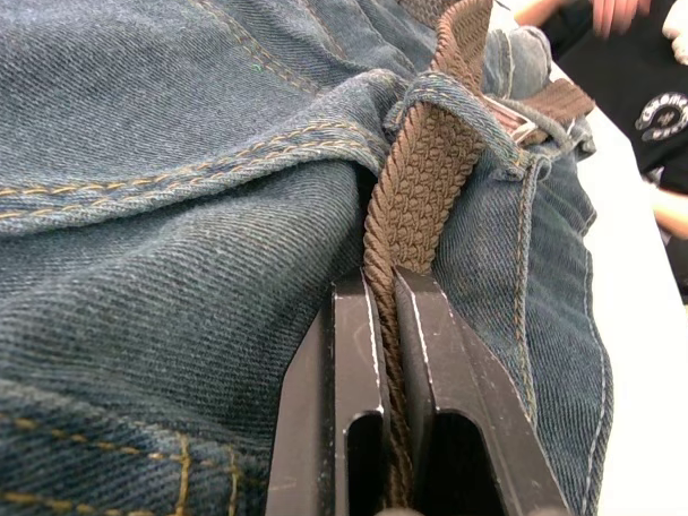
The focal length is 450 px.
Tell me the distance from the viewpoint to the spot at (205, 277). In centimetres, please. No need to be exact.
Approx. 7 cm.

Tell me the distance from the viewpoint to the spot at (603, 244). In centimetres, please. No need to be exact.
Approx. 25 cm.

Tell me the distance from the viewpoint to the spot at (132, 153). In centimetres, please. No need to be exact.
Approx. 9 cm.

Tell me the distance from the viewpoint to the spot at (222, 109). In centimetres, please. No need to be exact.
Approx. 11 cm.

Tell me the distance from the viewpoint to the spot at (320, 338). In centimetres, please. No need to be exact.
Approx. 7 cm.

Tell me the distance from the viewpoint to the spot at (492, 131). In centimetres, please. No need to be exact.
Approx. 10 cm.

